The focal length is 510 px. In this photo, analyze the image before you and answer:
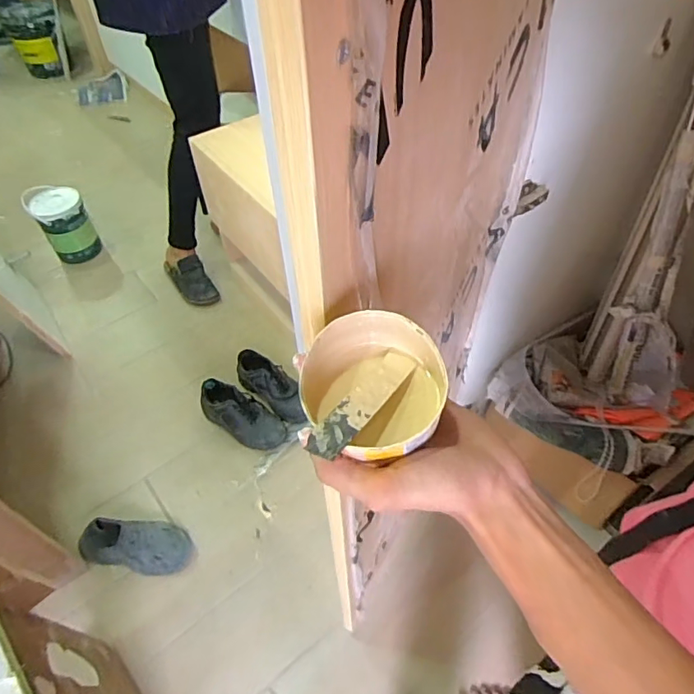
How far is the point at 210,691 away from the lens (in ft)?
3.513

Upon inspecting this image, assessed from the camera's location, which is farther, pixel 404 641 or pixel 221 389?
pixel 221 389

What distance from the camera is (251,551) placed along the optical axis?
1236 mm

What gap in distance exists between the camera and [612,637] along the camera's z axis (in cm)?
26.2

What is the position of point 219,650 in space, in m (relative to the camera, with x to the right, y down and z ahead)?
(-0.279, 0.664, 1.121)

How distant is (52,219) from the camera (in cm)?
173.1

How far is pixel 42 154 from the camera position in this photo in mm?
2266

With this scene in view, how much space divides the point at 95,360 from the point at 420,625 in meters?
1.167

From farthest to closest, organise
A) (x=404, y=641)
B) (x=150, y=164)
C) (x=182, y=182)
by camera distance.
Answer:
(x=150, y=164) → (x=182, y=182) → (x=404, y=641)

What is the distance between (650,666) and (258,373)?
50.21 inches

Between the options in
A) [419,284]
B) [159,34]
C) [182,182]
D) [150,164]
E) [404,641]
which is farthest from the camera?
[150,164]

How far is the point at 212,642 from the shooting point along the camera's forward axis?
1.130m

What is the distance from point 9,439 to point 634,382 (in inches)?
59.20

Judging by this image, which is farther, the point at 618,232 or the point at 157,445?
the point at 157,445

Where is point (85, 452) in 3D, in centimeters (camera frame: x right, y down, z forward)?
(-68.1, 27.6, 133.8)

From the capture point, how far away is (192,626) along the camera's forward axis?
114.5cm

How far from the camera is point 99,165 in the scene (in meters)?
2.272

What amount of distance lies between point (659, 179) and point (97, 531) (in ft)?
4.590

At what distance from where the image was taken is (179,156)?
1548 millimetres

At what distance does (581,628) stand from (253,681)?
104.7 centimetres

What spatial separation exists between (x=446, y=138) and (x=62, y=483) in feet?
4.188

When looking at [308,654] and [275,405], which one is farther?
[275,405]

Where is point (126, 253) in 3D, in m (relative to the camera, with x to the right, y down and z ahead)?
(-0.855, -0.361, 1.986)
